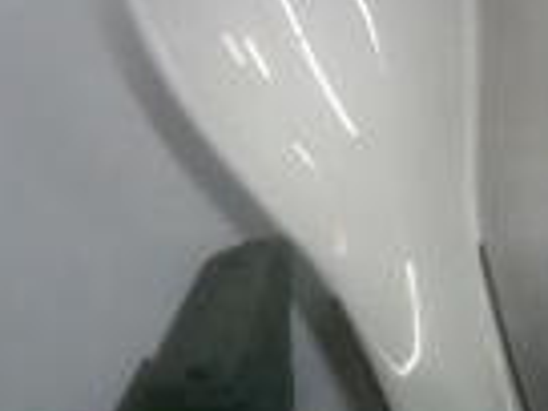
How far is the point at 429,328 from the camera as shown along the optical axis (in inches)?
3.54

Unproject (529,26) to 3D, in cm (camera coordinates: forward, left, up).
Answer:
(12.0, -3.6, 2.5)

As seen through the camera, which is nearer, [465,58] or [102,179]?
[465,58]

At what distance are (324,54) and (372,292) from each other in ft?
0.09

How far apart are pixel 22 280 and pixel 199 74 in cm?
3.7

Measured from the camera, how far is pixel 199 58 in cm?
10.4

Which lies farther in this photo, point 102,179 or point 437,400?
point 102,179

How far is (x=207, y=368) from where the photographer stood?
7.1 centimetres

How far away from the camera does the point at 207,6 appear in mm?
103

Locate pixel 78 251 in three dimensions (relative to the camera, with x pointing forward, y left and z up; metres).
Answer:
(0.120, 0.026, -0.006)

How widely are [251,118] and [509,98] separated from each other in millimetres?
39

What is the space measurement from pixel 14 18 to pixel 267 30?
0.05 meters

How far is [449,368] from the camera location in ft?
0.30

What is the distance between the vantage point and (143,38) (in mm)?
125

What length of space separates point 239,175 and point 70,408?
0.04 meters

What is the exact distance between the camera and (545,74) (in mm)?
118

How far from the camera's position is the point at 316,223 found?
95 millimetres

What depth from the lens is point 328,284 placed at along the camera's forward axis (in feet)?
0.30

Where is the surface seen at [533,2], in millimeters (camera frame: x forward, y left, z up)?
(121, -36, 28)

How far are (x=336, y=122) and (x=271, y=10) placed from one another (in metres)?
0.01
